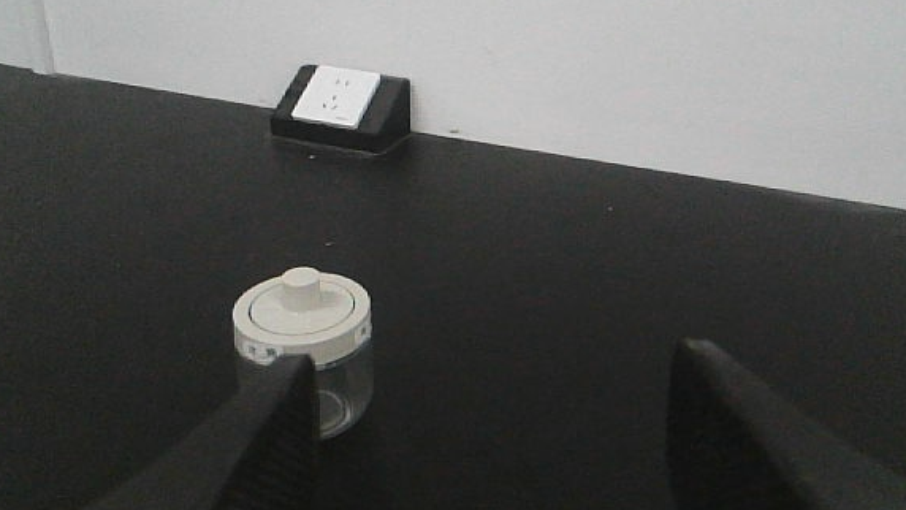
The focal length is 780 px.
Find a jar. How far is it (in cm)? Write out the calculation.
Pixel: (309, 312)
Edges: (263, 282), (372, 395)
Span in the image = √((372 - 263)² + (395 - 282)²) = 157 px
True span ≈ 9.8 cm
Depth = focal length · true span / span in the image = 780 · 9.8 / 157 = 48.7 cm
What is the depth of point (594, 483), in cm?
46.2
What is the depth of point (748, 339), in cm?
60.5
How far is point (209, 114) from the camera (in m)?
1.029
